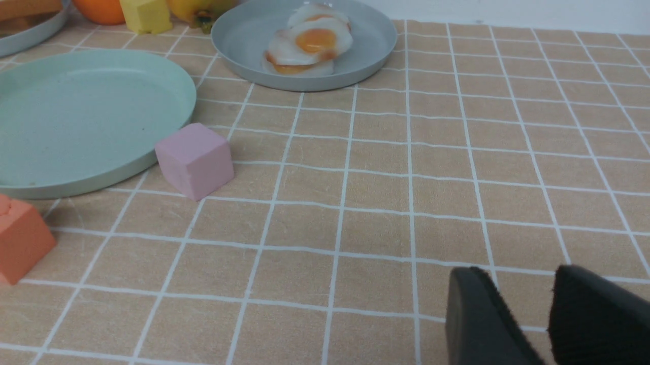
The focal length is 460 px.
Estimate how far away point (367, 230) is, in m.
0.304
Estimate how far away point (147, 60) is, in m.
0.431
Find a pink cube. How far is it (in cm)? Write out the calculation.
Location: (194, 161)
Edges: (178, 130), (215, 190)
Size in pixels = sqrt((215 - 178)**2 + (190 - 130)**2) = 70 px
Actual size ~ 4.8 cm
Distance from the camera = focal length * actual size / size in pixels = 460 * 4.8 / 70 = 31.5 cm
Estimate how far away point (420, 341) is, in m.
0.247
